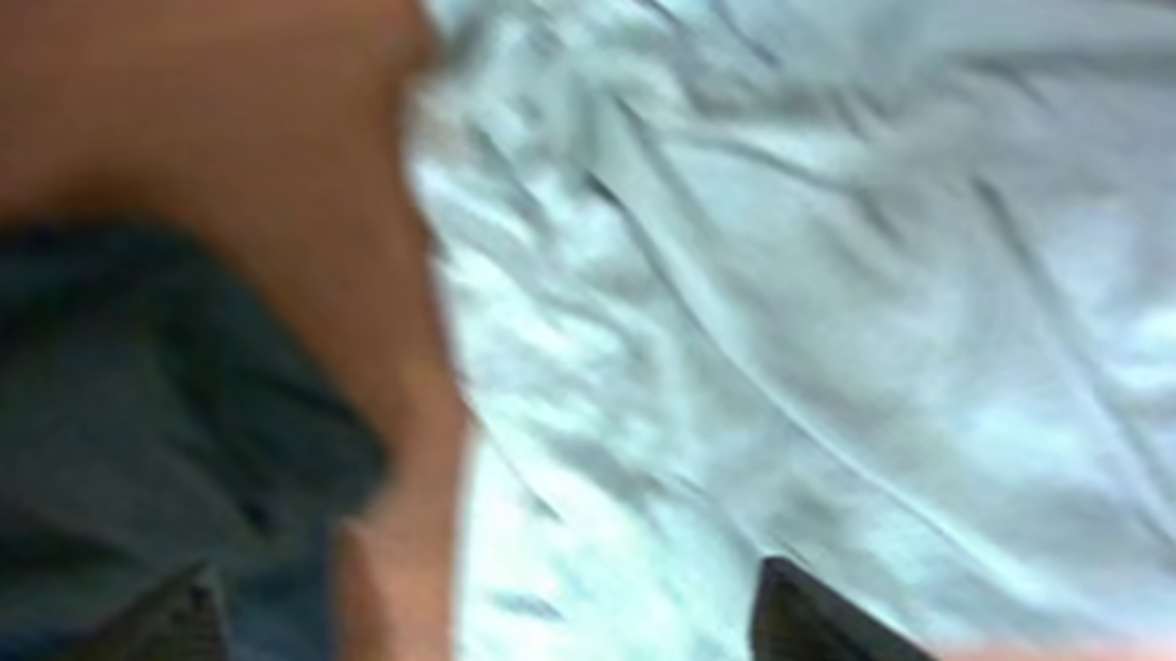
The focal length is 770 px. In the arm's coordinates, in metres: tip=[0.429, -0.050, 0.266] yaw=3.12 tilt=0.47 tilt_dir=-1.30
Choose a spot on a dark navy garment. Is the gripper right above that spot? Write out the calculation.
Dark navy garment: pixel (92, 434)
Going straight down, the gripper lands at: (574, 398)
Gap right in the image ≈ -0.193 m
Gap up in the image ≈ -0.012 m
Image right, in the arm's axes = (cos(yaw), sin(yaw)) = (cos(3.12), sin(3.12)) = (-1.000, 0.022)
Image up, in the arm's axes = (-sin(yaw), cos(yaw)) = (-0.022, -1.000)
Move = gap right * image right + gap up * image up = -0.193 * (-1.000, 0.022) + (-0.012) * (-0.022, -1.000) = (0.193, 0.008) m
New position = tip + move = (0.429, -0.050) + (0.193, 0.008) = (0.622, -0.042) m
Distance to move = sqrt(0.193^2 + 0.008^2) = 0.193 m
Lined up (within 0.02 m)? 0.193 >= 0.02, so no
